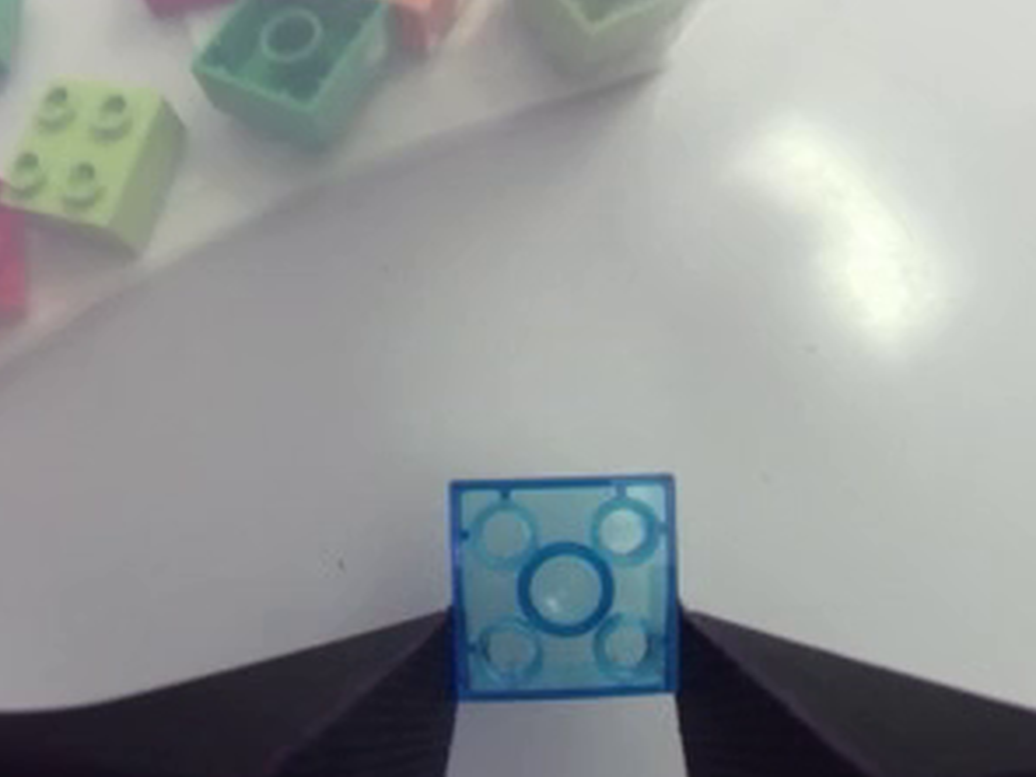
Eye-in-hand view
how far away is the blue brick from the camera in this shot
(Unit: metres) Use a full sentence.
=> The depth of the blue brick is 0.105 meters.
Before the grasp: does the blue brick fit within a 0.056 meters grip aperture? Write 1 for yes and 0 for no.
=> 1
